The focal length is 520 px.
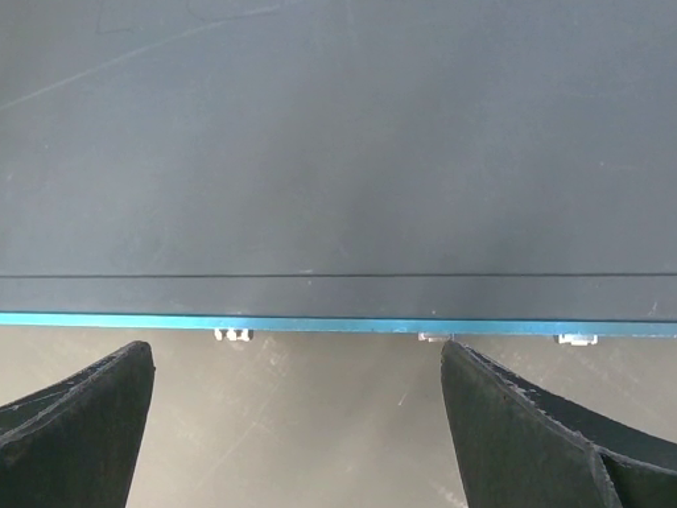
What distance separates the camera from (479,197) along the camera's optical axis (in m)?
0.189

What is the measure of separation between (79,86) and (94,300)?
91 millimetres

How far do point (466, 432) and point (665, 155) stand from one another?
0.123 meters

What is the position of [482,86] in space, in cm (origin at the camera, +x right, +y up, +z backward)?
(5.2, 6.0, -19.2)

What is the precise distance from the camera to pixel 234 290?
19.9cm

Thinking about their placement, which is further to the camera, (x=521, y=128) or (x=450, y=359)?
(x=521, y=128)

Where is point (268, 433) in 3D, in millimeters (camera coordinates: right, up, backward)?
(-33, -83, -234)

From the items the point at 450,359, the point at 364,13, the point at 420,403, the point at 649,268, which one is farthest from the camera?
the point at 420,403

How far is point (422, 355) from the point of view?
22.8cm

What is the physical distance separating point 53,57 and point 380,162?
5.86 inches

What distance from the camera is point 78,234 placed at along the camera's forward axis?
0.210 m

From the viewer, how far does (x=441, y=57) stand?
0.640 feet

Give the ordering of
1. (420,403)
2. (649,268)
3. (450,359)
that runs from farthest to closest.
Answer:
(420,403) → (649,268) → (450,359)

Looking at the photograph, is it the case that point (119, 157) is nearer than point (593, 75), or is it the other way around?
point (593, 75)

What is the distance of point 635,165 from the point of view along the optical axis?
183 mm

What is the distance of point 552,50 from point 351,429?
17.0 centimetres

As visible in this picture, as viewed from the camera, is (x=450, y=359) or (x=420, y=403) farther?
(x=420, y=403)

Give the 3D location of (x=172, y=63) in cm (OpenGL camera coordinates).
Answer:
(-6.8, 7.7, -21.0)

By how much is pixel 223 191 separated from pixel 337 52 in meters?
0.069

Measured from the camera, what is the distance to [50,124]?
216 millimetres

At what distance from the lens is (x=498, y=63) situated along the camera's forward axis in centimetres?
19.2

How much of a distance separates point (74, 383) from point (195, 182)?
11.5 cm

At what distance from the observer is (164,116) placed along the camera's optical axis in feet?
0.685
